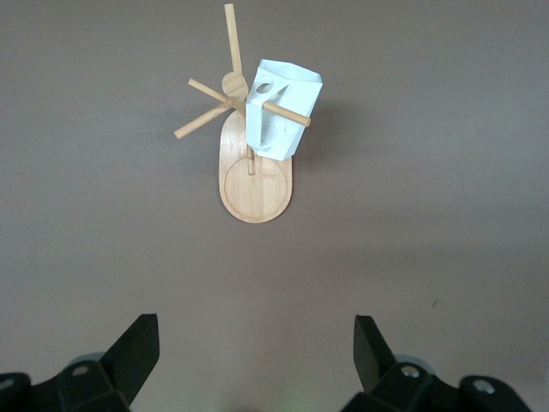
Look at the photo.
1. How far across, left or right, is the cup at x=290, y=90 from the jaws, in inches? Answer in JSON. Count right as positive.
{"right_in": 1.0}
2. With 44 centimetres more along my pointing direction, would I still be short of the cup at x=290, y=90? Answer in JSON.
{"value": false}
